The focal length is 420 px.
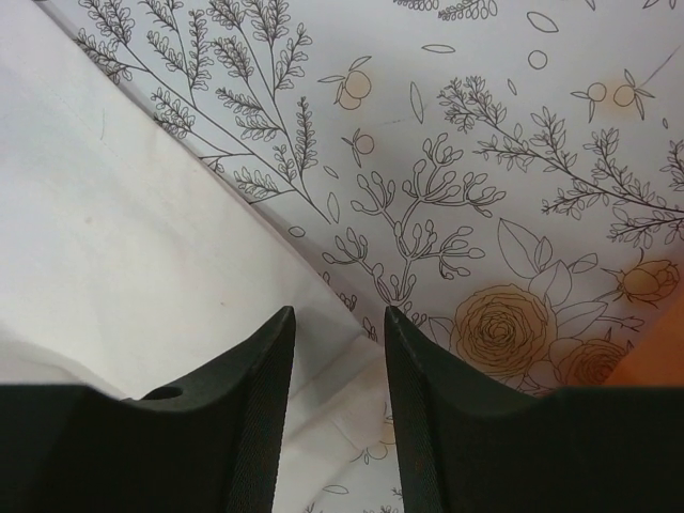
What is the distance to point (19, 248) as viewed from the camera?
17.6cm

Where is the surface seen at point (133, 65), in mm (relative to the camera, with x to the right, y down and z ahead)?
(-77, -72, 153)

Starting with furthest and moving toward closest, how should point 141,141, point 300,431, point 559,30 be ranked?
point 300,431, point 141,141, point 559,30

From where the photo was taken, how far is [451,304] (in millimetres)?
164

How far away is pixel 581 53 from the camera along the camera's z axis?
138 millimetres

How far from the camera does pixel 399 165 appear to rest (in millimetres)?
153

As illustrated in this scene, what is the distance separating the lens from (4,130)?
0.16 metres

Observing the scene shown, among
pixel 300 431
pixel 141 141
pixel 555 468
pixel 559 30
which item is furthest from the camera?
pixel 300 431

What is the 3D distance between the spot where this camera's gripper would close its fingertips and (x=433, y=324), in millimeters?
42

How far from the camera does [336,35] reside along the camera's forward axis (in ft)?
0.47

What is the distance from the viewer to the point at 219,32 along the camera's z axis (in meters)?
0.15

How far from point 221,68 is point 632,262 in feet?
0.54

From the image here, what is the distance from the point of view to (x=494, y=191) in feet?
0.50

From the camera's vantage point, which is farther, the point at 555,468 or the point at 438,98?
the point at 438,98

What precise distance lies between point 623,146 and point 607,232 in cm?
3.0

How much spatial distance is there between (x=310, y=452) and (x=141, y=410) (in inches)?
6.36

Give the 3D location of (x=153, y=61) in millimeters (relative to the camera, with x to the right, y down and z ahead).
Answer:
(-69, -73, 152)

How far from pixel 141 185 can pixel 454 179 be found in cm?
12.0

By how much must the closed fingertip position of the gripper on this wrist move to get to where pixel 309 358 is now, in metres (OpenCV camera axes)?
(-0.012, 0.021, 0.026)

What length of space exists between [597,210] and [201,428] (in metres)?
0.15

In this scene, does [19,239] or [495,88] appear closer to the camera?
[495,88]

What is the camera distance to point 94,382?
18.8cm

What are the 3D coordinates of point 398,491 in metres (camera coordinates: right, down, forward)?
(0.025, 0.104, 0.188)

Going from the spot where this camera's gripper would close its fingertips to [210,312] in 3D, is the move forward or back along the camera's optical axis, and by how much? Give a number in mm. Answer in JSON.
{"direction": "forward", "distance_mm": 26}

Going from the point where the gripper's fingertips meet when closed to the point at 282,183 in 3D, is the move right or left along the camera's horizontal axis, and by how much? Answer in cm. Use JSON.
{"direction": "left", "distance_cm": 2.1}

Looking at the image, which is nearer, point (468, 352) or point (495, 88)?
point (495, 88)

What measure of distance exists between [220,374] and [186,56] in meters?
0.12
